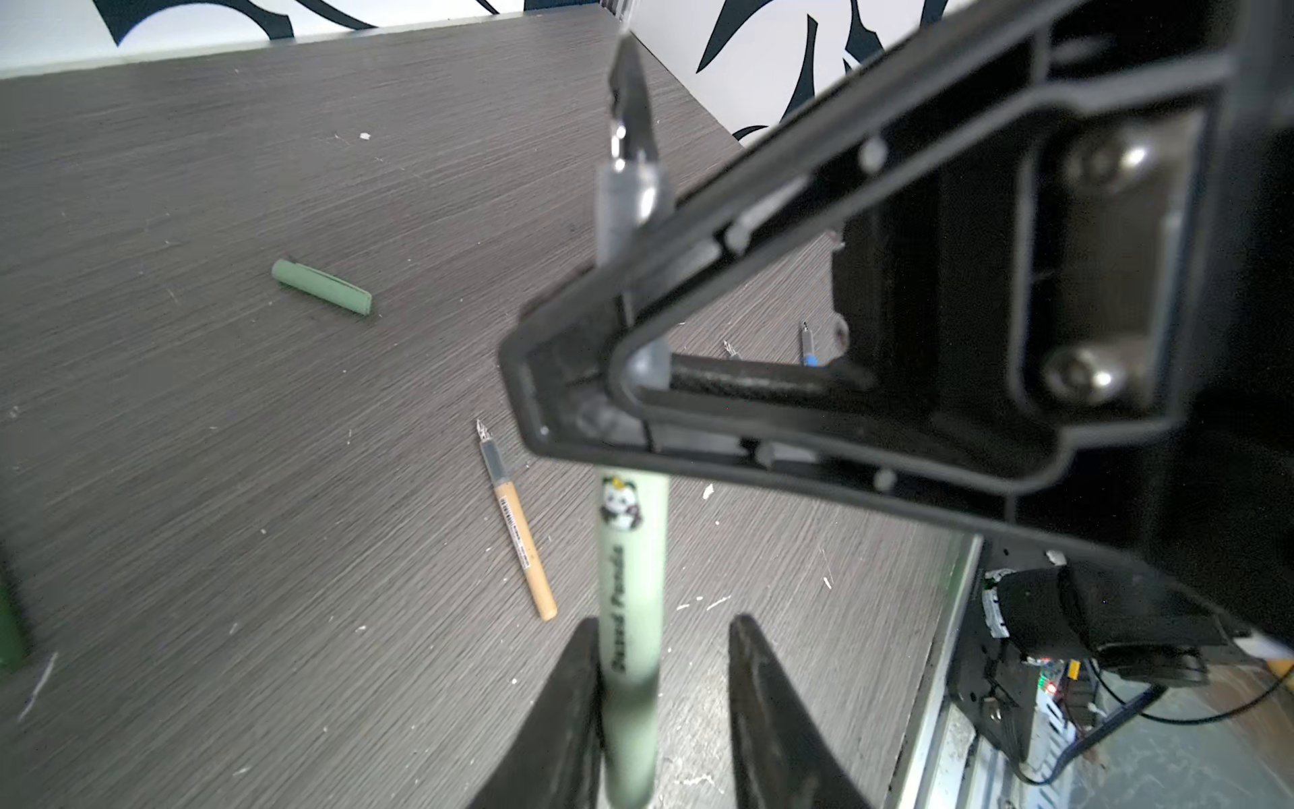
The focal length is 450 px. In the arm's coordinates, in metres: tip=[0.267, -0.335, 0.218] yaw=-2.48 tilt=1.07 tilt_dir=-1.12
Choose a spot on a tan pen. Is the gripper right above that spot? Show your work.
Tan pen: pixel (505, 493)
Where the gripper would land: (531, 678)
Error right in the picture ≈ -0.031 m
Error up in the picture ≈ 0.092 m
Picture right, in the arm's axes = (cos(yaw), sin(yaw)) = (cos(-2.48), sin(-2.48)) = (-0.789, -0.614)
Picture up, in the arm's axes = (-sin(yaw), cos(yaw)) = (0.614, -0.789)
Move = error right × picture right + error up × picture up = -0.031 × (-0.789, -0.614) + 0.092 × (0.614, -0.789) = (0.081, -0.054) m
Target = tip + move = (0.267, -0.335) + (0.081, -0.054) = (0.348, -0.389) m
Length of the move = √(0.081² + (-0.054)²) = 0.097 m
Lined up (within 0.02 m)? 0.097 ≥ 0.02, so no
